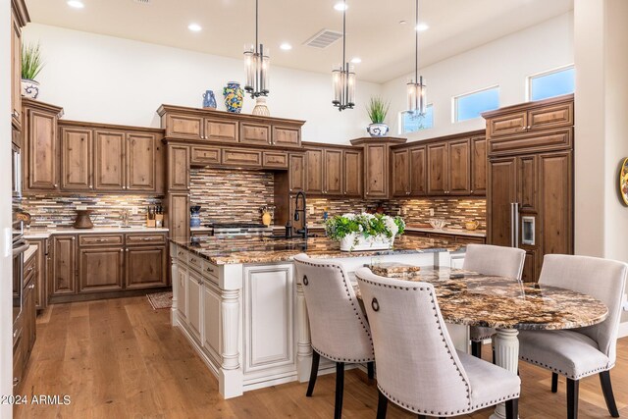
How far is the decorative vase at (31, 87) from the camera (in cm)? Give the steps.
Edge pixels: (30, 79), (30, 98)
True span ≈ 23.1 cm
Apparent span = 98 - 79 = 19 px
Focal length ≈ 430 px
Depth = focal length * true span / apparent span = 430 * 23.1 / 19 = 522.8 cm
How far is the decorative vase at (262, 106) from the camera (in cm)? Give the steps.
Edge pixels: (261, 96), (261, 116)
True span ≈ 31.6 cm
Apparent span = 116 - 96 = 20 px
Depth = focal length * true span / apparent span = 430 * 31.6 / 20 = 679.4 cm
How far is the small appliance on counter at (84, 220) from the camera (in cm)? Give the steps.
Edge pixels: (73, 224), (93, 224)
True span ≈ 27.7 cm
Apparent span = 93 - 73 = 20 px
Depth = focal length * true span / apparent span = 430 * 27.7 / 20 = 595.5 cm
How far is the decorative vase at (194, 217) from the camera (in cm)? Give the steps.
Edge pixels: (195, 205), (195, 227)
True span ≈ 33.7 cm
Apparent span = 227 - 205 = 22 px
Depth = focal length * true span / apparent span = 430 * 33.7 / 22 = 658.7 cm
